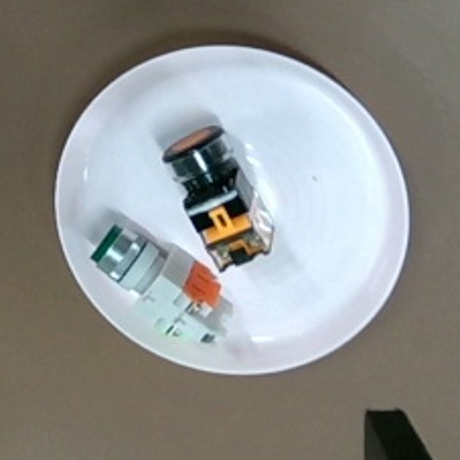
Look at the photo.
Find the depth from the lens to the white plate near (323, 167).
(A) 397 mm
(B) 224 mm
A
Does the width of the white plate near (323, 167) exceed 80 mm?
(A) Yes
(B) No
A
